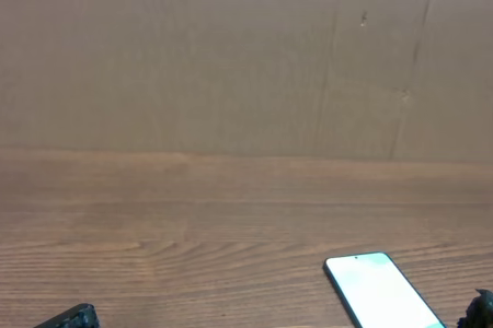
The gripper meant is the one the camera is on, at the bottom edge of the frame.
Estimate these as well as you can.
Q: Fingertips to the phone located at <392, 318>, what's the distance?
A: 25.0 centimeters
